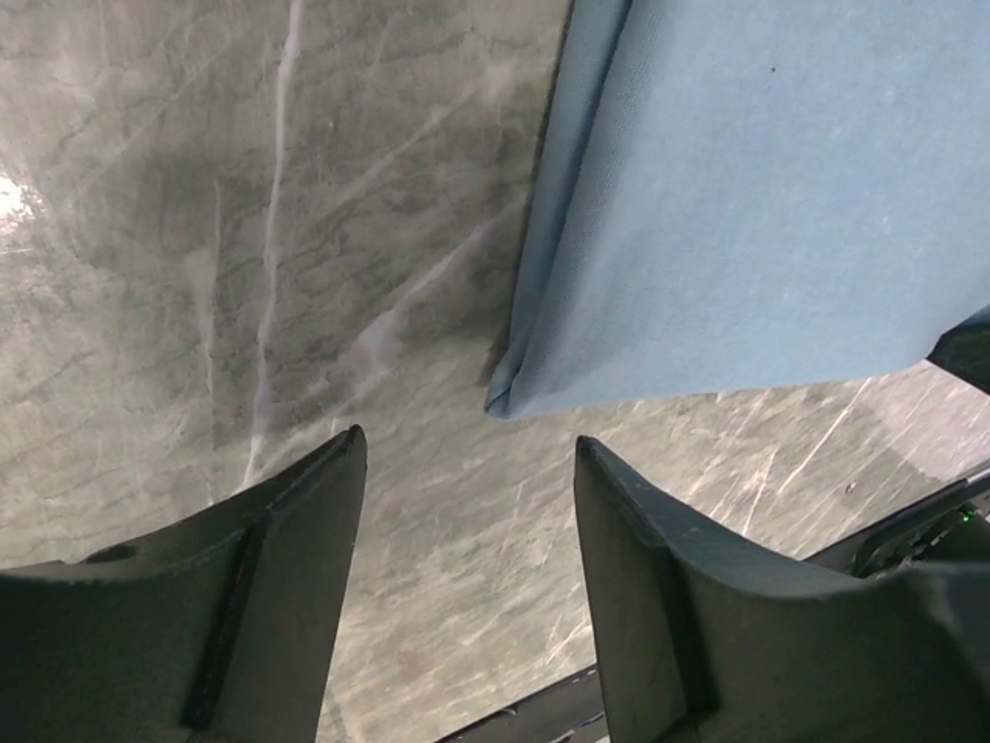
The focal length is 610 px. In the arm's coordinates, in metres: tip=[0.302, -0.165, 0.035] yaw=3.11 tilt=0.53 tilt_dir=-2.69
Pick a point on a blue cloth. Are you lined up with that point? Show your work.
Blue cloth: at (761, 215)
Going straight down, the gripper lands at: (428, 387)
Gap right in the image ≈ 0.094 m
Gap up in the image ≈ 0.039 m
Image right, in the arm's axes = (cos(yaw), sin(yaw)) = (cos(3.11), sin(3.11)) = (-1.000, 0.032)
Image up, in the arm's axes = (-sin(yaw), cos(yaw)) = (-0.032, -1.000)
Move = gap right × image right + gap up × image up = 0.094 × (-1.000, 0.032) + 0.039 × (-0.032, -1.000) = (-0.095, -0.036) m
Target = tip + move = (0.302, -0.165) + (-0.095, -0.036) = (0.207, -0.201) m
Distance to move = √((-0.095)² + (-0.036)²) = 0.102 m
Lined up (within 0.02 m)? 0.102 ≥ 0.02, so no
